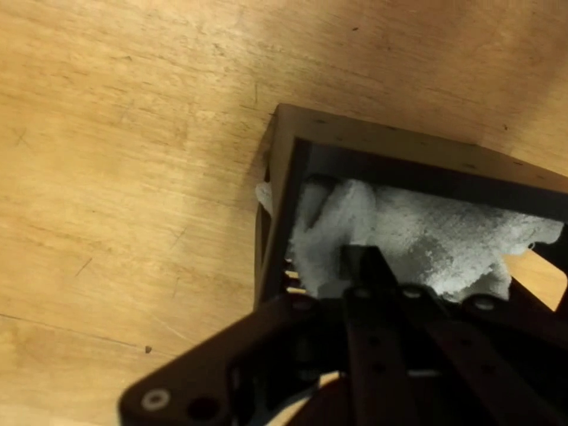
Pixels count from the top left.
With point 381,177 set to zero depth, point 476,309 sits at -0.023 m.
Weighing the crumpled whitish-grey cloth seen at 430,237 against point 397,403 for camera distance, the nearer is point 397,403.
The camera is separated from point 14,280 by 0.295 m.
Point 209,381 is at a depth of 0.091 m.
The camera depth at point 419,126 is 0.274 m.
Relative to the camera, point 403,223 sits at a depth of 0.176 m.
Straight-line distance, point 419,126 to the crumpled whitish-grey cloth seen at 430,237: 0.118 m.
